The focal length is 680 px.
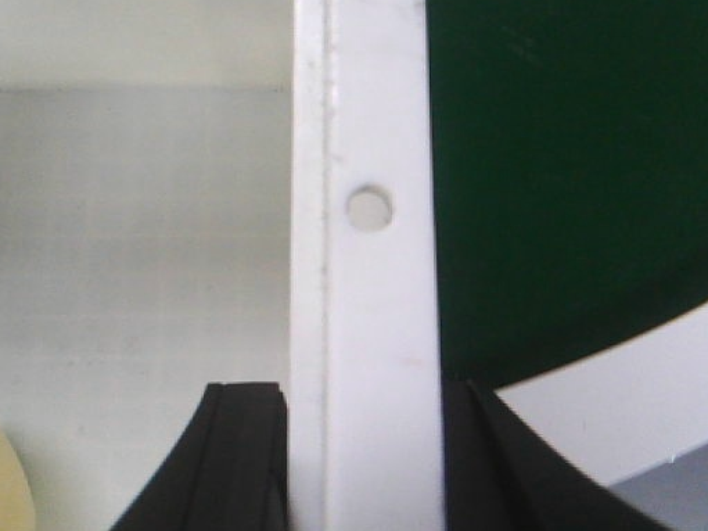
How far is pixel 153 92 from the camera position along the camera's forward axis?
1.082 feet

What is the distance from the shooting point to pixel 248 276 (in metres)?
0.310

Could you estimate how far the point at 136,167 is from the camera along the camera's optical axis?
12.66 inches

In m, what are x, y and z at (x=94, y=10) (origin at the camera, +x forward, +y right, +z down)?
(0.264, -0.100, -0.099)

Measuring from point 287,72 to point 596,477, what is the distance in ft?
0.706

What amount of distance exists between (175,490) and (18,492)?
0.216 meters

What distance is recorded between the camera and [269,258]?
0.311 meters

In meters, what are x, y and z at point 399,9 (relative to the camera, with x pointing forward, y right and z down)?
(0.103, 0.007, -0.039)

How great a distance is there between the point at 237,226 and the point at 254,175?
0.085 ft

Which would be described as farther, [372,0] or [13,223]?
[13,223]

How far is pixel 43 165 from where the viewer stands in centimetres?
32.4

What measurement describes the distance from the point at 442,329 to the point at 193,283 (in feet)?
0.396

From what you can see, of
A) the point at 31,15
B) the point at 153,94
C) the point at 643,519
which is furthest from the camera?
the point at 153,94

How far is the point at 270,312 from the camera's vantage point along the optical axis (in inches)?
12.04

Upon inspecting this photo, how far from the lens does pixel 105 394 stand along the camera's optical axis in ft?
0.982

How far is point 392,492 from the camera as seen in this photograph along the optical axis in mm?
81

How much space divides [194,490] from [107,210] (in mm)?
260

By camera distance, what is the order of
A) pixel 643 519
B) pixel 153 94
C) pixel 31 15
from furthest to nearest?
pixel 153 94, pixel 31 15, pixel 643 519

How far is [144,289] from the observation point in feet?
1.017

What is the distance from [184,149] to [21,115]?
0.271 feet

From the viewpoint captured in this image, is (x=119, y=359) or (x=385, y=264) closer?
(x=385, y=264)

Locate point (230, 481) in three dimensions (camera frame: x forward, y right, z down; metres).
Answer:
(0.084, -0.015, 0.026)

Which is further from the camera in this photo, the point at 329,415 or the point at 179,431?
the point at 179,431
